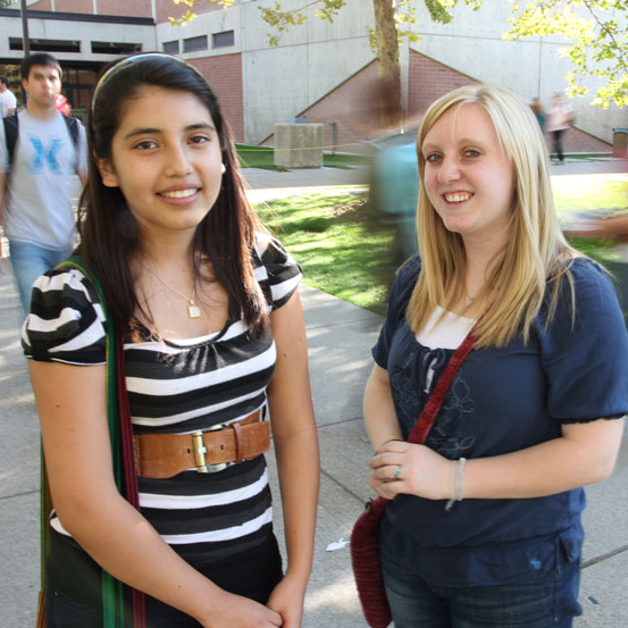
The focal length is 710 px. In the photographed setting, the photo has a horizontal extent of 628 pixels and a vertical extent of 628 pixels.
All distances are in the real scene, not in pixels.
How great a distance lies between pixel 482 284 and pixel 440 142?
1.11 feet

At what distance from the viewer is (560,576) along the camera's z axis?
1.54 metres

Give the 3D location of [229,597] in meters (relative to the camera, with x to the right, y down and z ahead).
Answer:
(-0.17, 0.58, 1.45)

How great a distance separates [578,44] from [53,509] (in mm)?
13009

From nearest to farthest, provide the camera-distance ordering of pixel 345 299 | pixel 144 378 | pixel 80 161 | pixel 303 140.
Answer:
pixel 144 378 → pixel 80 161 → pixel 345 299 → pixel 303 140

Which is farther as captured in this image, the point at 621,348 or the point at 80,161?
the point at 80,161

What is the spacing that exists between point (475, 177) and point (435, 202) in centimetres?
13

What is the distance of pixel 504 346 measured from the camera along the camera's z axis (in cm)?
147

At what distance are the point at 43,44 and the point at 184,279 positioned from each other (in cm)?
3511

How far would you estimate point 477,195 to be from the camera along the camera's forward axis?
5.00ft

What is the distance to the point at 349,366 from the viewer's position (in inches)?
206

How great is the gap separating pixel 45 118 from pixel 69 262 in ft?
11.1

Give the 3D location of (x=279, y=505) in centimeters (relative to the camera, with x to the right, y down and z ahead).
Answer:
(-16, 92, 341)

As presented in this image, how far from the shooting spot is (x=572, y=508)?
1583mm

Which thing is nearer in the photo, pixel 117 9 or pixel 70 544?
pixel 70 544

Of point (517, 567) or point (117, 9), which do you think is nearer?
point (517, 567)

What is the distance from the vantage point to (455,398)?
59.7 inches

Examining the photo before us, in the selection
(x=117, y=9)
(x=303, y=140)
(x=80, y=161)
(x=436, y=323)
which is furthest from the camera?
(x=117, y=9)

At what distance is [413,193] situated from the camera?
12.3ft

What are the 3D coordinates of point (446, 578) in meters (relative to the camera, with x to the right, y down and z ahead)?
(0.29, 0.58, 1.56)

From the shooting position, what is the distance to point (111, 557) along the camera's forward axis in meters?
1.37

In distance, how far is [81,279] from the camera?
139 centimetres

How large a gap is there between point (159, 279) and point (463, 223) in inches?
26.7
